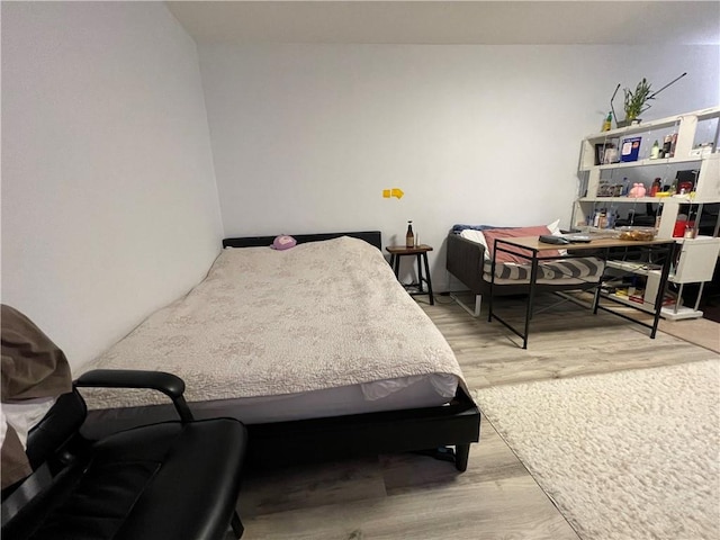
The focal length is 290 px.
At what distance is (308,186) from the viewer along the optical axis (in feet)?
9.55

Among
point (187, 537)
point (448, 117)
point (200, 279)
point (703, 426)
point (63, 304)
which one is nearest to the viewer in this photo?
point (187, 537)

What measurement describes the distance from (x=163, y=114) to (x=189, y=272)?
1057 millimetres

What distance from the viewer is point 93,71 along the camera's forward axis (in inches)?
51.1

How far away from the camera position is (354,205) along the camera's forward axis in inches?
118

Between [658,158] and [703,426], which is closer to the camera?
[703,426]

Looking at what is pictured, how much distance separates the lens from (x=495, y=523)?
1.02 metres

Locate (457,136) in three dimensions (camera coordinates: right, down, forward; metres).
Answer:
(1.00, -1.37, 2.98)

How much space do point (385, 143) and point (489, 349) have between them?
214cm

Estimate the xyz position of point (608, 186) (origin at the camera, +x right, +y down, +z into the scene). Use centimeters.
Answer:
(256, -86, 298)

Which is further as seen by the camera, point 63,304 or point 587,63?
point 587,63

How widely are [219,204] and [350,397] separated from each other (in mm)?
2486

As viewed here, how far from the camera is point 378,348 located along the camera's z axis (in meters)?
1.12

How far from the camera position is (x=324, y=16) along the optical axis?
2240 millimetres

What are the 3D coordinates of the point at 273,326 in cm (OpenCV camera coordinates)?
(-41, 27, 139)

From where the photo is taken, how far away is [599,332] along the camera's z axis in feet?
7.57

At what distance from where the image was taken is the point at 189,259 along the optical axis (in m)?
2.09

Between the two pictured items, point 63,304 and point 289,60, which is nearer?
point 63,304

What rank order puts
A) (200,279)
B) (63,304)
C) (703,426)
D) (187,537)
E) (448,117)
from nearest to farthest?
(187,537) < (63,304) < (703,426) < (200,279) < (448,117)

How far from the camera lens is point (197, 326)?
1.40 m

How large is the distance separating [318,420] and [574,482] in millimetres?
1055

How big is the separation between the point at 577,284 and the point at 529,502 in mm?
1779

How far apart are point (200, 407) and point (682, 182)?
12.2 ft
